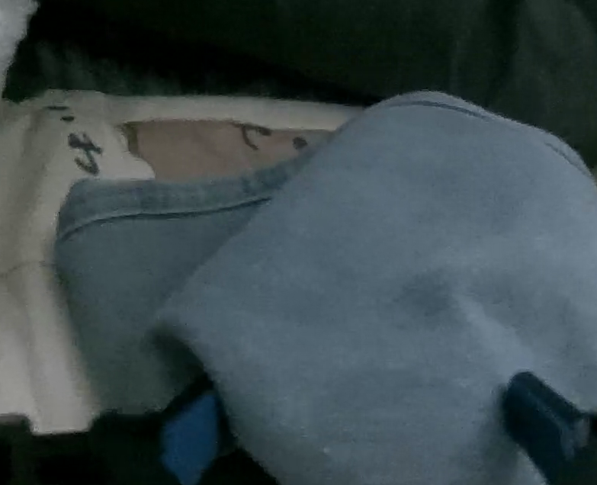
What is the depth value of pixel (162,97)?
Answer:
Approximately 284 mm.
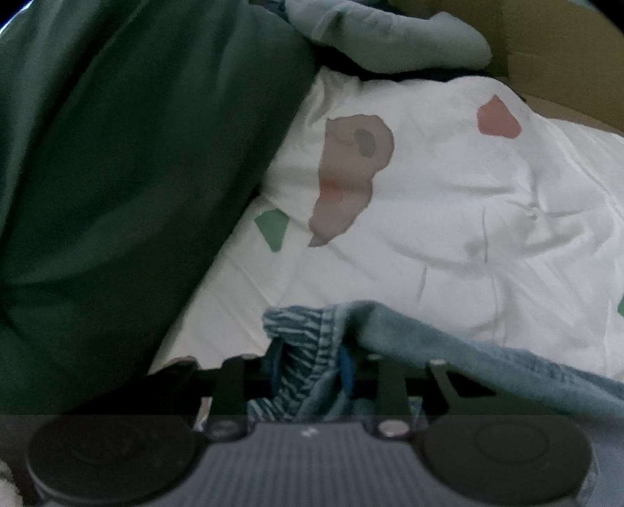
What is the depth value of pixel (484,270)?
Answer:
Approximately 166 mm.
